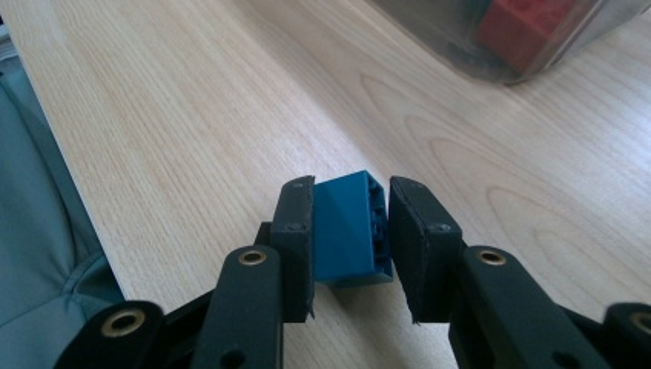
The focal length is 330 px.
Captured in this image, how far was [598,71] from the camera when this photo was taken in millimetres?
156

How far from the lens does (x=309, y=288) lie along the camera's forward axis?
0.242 ft

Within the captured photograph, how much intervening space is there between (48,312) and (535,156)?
10.07 inches

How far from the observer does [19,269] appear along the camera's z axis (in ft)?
0.61

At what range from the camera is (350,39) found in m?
0.17

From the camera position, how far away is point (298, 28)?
17.5 cm

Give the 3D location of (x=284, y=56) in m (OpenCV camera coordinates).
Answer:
(-0.020, -0.063, 0.165)

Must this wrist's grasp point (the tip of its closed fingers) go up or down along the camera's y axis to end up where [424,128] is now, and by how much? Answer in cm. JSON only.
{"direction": "up", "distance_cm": 3.0}

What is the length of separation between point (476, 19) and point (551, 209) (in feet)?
0.33

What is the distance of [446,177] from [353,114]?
0.155 feet

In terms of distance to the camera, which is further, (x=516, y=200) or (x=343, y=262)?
(x=516, y=200)

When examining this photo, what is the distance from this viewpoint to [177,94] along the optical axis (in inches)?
6.07

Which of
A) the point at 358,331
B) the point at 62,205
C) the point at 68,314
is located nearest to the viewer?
the point at 358,331

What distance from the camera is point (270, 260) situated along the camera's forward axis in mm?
67

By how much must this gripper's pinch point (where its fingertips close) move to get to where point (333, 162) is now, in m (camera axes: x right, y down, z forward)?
(-0.005, -0.015, 0.022)

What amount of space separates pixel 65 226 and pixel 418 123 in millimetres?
225

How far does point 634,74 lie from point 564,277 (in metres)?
0.11

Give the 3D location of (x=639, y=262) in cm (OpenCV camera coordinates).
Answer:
(10.7, 2.6, 11.3)

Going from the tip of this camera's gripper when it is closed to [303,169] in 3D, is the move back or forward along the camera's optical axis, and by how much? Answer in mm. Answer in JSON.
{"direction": "forward", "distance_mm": 21}

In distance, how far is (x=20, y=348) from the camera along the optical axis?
0.17 meters

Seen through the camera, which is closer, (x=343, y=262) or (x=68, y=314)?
(x=343, y=262)

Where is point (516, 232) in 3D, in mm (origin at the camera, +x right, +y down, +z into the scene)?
(69, 17, 119)

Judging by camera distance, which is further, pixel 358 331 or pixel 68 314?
pixel 68 314

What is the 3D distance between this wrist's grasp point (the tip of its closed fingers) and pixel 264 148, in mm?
48

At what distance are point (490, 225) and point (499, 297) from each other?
0.07 meters

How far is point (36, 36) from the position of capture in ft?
0.58

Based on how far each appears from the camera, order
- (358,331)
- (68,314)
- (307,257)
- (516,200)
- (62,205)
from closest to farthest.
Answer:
(307,257), (358,331), (516,200), (68,314), (62,205)
